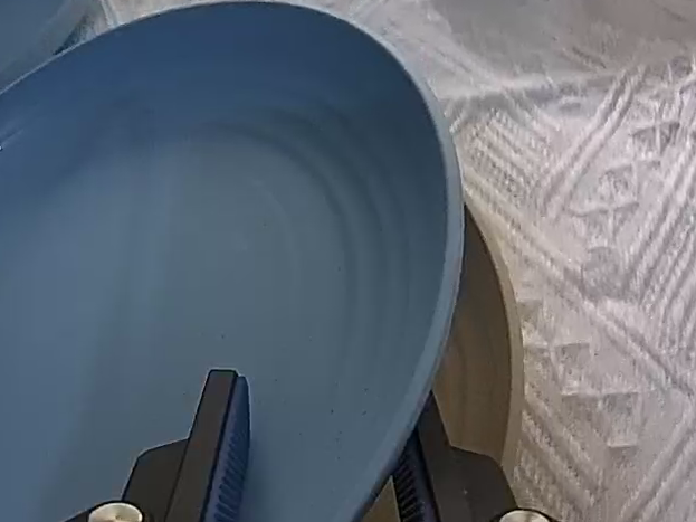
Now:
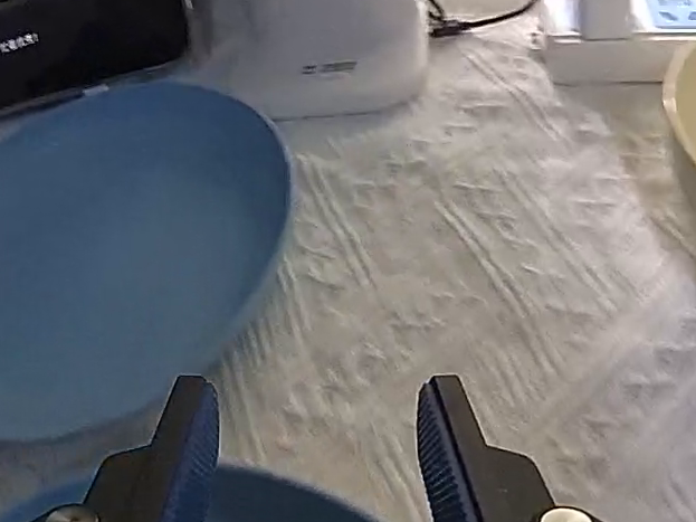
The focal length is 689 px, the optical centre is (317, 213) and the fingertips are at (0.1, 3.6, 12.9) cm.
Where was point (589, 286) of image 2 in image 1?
out of view
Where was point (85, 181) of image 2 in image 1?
out of view
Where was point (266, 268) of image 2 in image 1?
out of view
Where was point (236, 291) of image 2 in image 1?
[55, 6]
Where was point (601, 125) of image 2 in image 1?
out of view
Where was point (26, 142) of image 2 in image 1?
out of view
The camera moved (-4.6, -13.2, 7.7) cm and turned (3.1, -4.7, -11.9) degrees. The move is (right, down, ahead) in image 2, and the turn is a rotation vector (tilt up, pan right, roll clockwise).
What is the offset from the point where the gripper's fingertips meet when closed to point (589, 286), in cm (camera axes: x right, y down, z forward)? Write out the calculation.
Match in image 1: out of view, so can't triangulate
Estimated depth ≈ 23.3 cm
Right of the camera ≈ 9.8 cm
Down from the camera ≈ 2.6 cm
Offset = (right, down, depth) − fingertips = (9.8, 2.6, 23.3) − (0.1, 3.6, 12.9) = (9.7, -1.0, 10.4) cm
Between the fingers? no
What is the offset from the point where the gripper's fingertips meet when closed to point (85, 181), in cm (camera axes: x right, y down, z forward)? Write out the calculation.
Match in image 1: out of view, so can't triangulate
Estimated depth ≈ 32.4 cm
Right of the camera ≈ -11.3 cm
Down from the camera ≈ -1.6 cm
Offset = (right, down, depth) − fingertips = (-11.3, -1.6, 32.4) − (0.1, 3.6, 12.9) = (-11.4, -5.2, 19.5) cm
Between the fingers? no
